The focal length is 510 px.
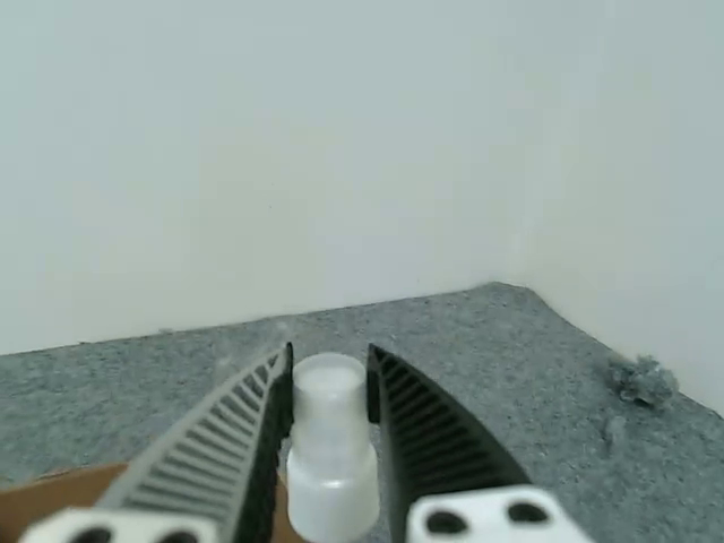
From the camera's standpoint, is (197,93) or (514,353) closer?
(197,93)

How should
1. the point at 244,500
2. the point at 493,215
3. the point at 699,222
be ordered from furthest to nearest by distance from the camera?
the point at 493,215
the point at 699,222
the point at 244,500

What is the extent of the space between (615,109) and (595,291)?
22.3 cm

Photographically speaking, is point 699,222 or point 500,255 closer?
point 699,222

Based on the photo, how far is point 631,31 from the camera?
0.570 meters

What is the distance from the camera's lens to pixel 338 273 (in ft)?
1.947

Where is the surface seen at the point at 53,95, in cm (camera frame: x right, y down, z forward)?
(-21.4, -12.5, 35.7)

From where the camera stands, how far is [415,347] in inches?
22.36

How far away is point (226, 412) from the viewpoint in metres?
0.097

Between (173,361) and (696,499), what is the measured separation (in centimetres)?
47.6

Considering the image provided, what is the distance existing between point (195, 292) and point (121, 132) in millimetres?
164

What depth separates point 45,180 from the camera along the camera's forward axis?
38.0cm

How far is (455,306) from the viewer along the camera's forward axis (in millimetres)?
685

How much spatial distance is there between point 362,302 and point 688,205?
1.241ft

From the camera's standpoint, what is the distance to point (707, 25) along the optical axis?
1.669 feet

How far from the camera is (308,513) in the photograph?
0.142 metres

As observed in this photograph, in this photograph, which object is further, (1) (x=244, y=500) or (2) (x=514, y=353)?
(2) (x=514, y=353)

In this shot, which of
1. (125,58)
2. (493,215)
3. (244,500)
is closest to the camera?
(244,500)

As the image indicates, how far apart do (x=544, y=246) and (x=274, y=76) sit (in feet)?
1.472

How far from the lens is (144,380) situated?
431 millimetres

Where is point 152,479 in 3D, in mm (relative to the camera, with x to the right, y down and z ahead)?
(-33, 32, 81)

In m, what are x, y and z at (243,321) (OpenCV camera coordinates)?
(-0.124, 0.051, 0.545)

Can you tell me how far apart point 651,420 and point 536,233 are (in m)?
0.285
